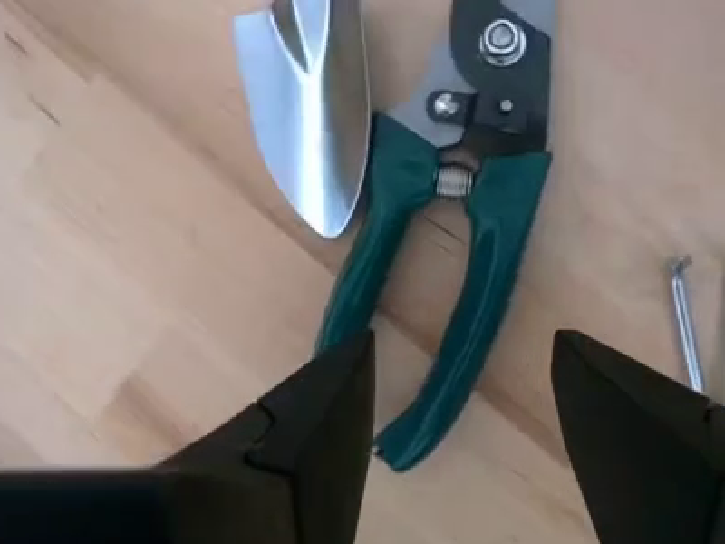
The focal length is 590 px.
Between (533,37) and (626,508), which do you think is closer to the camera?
(626,508)

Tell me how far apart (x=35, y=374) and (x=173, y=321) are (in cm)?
5.4

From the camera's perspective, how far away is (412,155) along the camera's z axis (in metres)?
0.158

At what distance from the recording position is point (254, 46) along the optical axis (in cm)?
17.1

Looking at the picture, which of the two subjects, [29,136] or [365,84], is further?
[29,136]

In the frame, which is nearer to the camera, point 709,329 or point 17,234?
point 709,329

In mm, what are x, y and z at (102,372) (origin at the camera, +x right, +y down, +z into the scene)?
(-84, 33, 200)

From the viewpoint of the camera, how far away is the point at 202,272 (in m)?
0.188

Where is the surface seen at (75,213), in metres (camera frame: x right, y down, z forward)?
(-0.091, -0.019, 0.195)

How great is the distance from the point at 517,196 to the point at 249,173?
0.081 m

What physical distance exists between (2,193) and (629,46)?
19.9 cm

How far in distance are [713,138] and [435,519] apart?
13.8 cm

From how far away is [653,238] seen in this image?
0.158 m

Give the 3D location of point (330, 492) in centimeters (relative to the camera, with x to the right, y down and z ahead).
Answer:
(-0.4, 2.8, 7.6)

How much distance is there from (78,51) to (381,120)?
0.331 ft

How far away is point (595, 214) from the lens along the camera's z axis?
0.526ft

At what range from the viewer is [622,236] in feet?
0.523

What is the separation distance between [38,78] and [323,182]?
3.99 inches

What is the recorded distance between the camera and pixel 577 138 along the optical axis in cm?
15.9

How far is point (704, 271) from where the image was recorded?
0.155 metres

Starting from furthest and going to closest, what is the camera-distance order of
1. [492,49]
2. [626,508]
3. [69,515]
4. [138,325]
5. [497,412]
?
1. [138,325]
2. [497,412]
3. [492,49]
4. [626,508]
5. [69,515]

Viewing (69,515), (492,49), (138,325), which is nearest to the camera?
(69,515)

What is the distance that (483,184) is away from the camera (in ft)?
0.509
